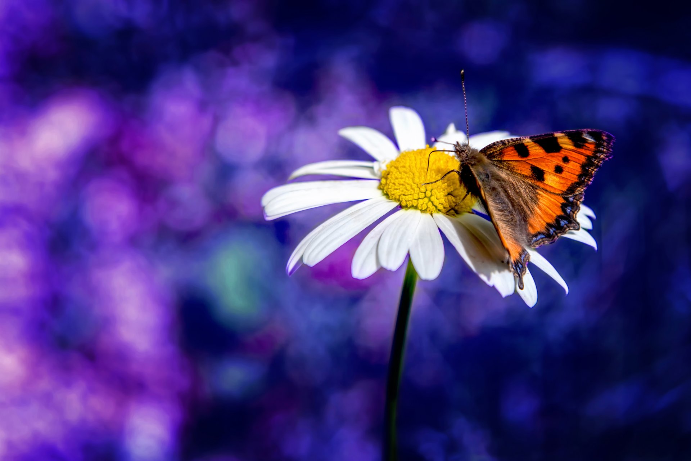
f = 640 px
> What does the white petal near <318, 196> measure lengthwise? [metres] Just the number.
0.021
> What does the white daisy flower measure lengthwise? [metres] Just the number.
0.056
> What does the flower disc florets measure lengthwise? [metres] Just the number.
0.016
